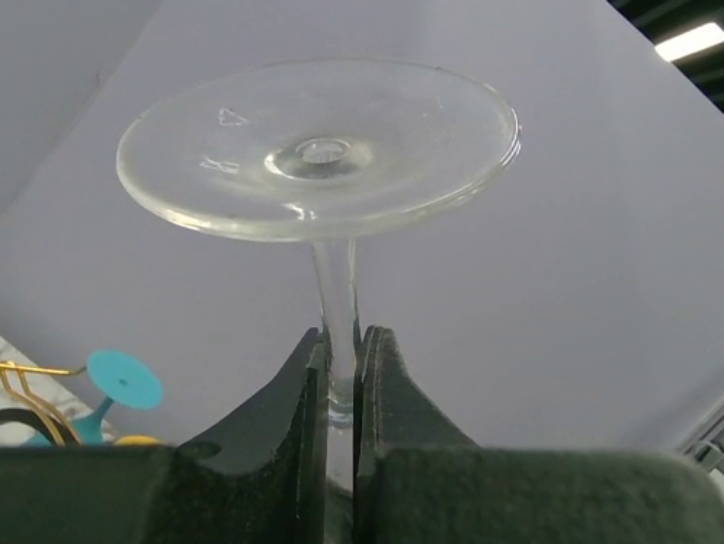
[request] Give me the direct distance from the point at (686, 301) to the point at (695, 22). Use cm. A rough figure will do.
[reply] 237 centimetres
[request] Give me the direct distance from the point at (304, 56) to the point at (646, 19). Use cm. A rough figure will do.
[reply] 278 centimetres
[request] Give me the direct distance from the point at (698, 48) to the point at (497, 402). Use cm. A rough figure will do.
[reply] 261 centimetres
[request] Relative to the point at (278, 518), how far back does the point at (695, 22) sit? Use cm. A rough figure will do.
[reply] 250 centimetres
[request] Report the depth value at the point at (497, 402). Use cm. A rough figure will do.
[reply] 85 centimetres
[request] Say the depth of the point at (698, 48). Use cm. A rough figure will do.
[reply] 265 centimetres
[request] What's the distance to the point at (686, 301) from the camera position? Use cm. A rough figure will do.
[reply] 79 centimetres
